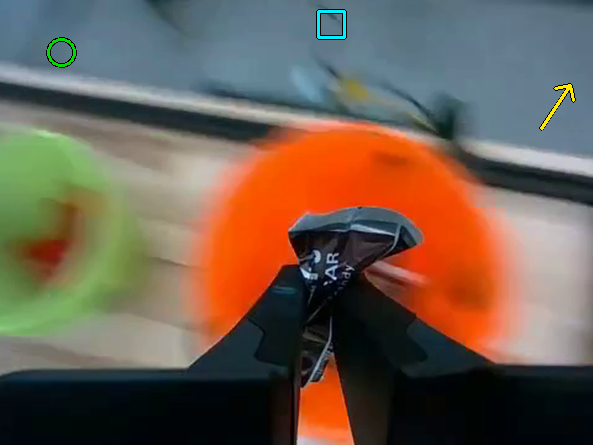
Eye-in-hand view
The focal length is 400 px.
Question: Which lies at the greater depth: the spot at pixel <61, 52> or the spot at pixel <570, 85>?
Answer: spot at pixel <61, 52>

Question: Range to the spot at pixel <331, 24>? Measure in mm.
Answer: 1437

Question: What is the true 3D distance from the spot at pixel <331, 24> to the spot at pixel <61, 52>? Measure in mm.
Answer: 1041

